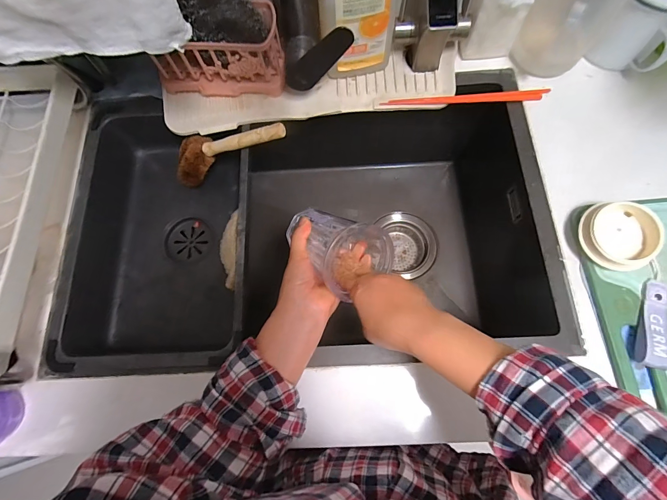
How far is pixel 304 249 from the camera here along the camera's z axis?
0.374m

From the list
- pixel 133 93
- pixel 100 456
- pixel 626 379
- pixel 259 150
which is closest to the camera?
pixel 100 456

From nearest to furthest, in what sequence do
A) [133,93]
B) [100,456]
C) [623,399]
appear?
[623,399], [100,456], [133,93]

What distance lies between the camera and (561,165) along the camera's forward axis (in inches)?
18.55

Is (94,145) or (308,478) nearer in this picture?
(308,478)

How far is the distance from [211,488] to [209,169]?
432 millimetres

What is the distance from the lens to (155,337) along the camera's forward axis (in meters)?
0.503

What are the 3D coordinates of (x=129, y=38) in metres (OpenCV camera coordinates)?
(-0.192, -0.199, 0.315)

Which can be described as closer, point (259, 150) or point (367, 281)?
point (367, 281)

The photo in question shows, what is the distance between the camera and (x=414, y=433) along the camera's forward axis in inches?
15.34

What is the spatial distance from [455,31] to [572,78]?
199mm

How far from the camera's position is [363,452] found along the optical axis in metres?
0.382

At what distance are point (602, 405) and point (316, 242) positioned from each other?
0.915 feet

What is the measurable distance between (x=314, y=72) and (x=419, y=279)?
407 mm

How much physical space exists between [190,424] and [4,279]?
0.257 meters

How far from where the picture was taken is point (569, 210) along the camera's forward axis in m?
0.447

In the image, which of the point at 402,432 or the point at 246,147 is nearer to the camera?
the point at 402,432

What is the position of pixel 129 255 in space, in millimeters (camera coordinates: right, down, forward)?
(-320, 9, 526)

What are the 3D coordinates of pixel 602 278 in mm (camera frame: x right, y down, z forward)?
(330, 35, 411)

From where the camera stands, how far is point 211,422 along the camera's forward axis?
11.37 inches

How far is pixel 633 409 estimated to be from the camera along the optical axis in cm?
20.5

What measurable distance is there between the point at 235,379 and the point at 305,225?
175 millimetres

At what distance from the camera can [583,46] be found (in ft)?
1.526
